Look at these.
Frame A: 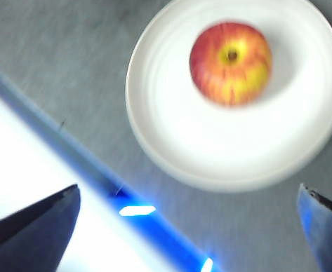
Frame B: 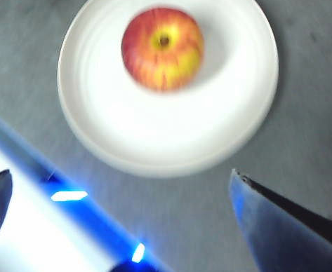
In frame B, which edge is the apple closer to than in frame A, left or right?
Left.
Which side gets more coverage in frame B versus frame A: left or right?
Right.
